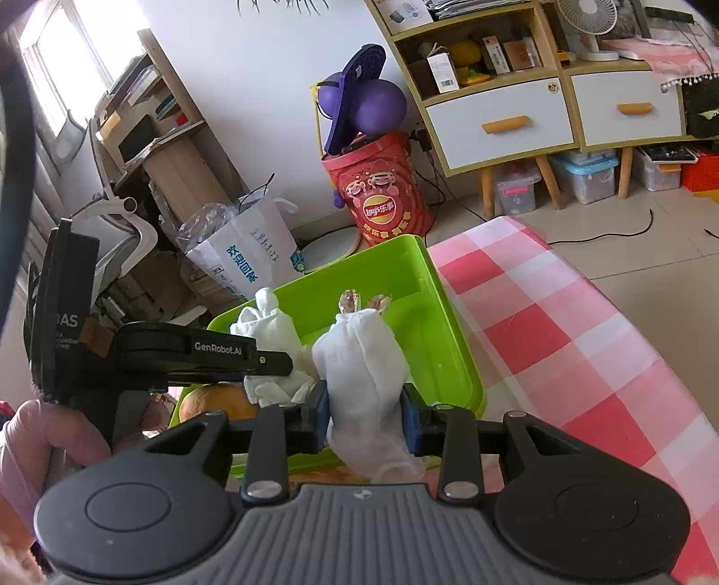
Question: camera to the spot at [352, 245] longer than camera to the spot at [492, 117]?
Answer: Yes.

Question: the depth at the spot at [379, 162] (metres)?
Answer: Around 0.886 meters.

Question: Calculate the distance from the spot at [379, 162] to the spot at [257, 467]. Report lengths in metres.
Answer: Around 0.944 meters.

